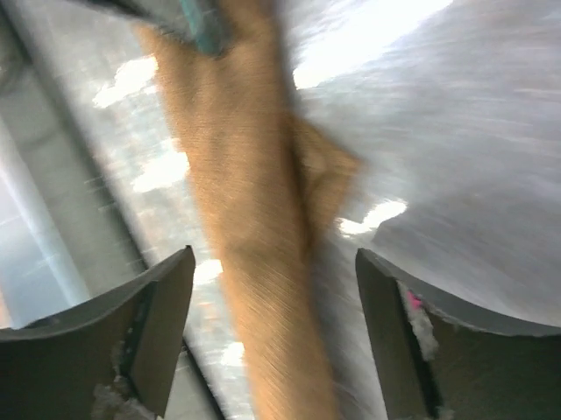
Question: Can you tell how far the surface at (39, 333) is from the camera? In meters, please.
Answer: Close to 0.062 meters.

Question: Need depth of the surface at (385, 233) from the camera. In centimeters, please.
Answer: It's roughly 15.7 centimeters from the lens.

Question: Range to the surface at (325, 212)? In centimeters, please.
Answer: Roughly 16.9 centimeters from the viewpoint.

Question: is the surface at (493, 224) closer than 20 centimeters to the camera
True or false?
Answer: true

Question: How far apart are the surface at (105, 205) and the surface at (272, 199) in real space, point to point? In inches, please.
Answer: Best guess: 7.1 inches.

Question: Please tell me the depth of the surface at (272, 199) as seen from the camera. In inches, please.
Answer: Depth: 6.0 inches.

